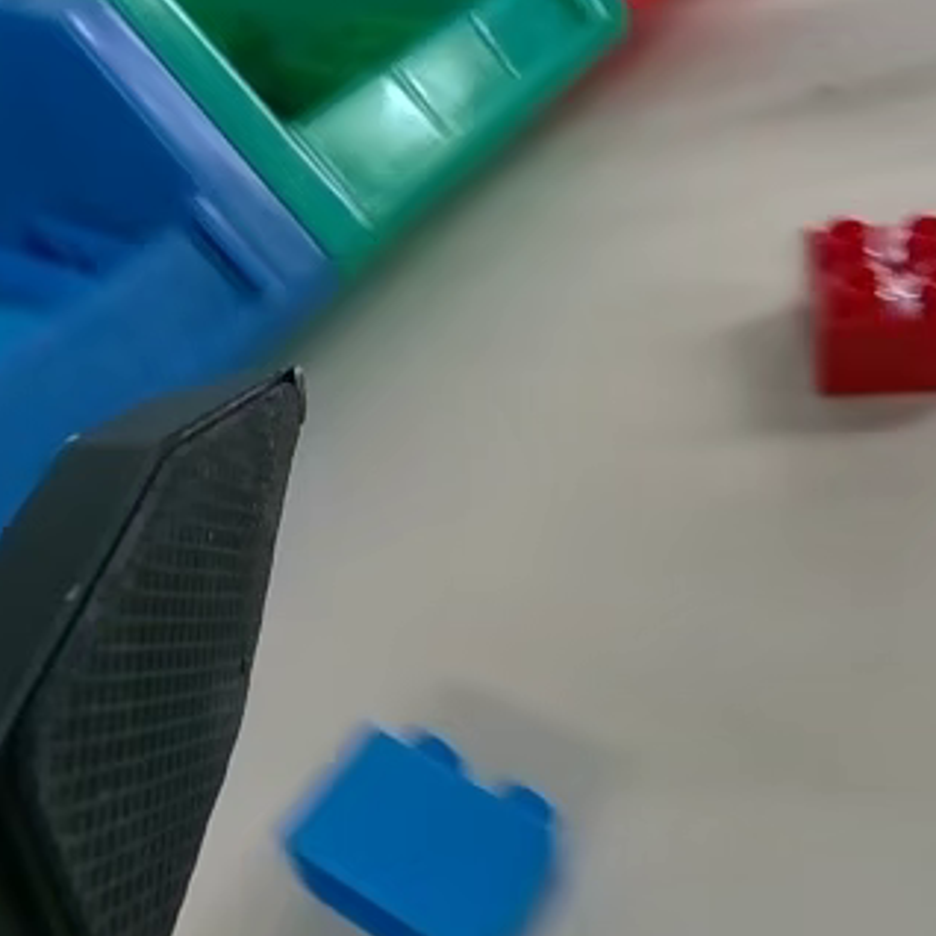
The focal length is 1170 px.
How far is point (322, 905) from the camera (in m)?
0.162
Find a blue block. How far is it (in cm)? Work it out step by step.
Position in the image: (419, 855)
Edges: (324, 778), (535, 918)
Size in pixels = √((535 − 324)² + (918 − 778)²) = 253 px
Actual size ≈ 3.3 cm
Depth = focal length × actual size ÷ size in pixels = 1170 × 3.3 ÷ 253 = 15.3 cm
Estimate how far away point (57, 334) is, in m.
0.188
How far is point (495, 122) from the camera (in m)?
0.261
